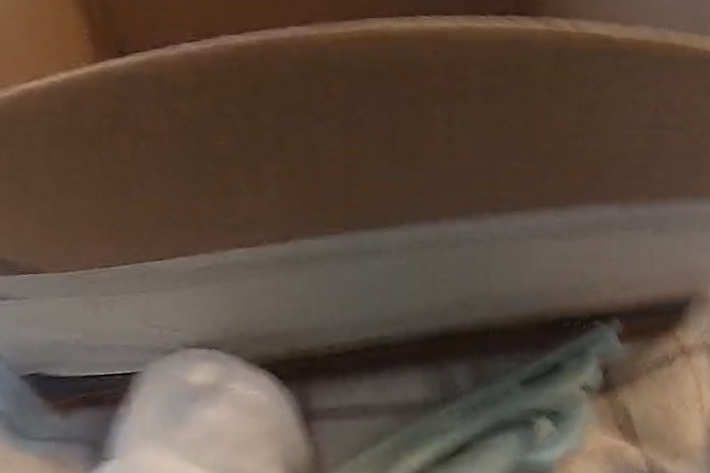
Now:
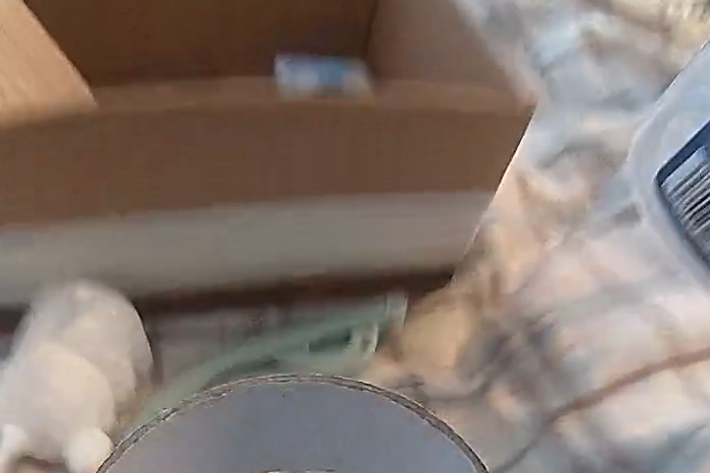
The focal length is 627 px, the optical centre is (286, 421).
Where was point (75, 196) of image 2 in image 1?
[171, 224]
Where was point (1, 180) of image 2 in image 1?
[49, 205]
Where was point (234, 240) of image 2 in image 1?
[418, 280]
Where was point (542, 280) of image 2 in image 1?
out of view
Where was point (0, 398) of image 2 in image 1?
out of view
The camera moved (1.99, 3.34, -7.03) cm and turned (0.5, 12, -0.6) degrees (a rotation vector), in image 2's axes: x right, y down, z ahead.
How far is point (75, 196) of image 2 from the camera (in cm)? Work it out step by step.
Match in image 1: (171, 224)
Lens distortion: too large to triangulate
Estimated depth ≈ 18.6 cm
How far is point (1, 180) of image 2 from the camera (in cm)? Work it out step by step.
Match in image 1: (49, 205)
Lens distortion: too large to triangulate
Estimated depth ≈ 17.3 cm
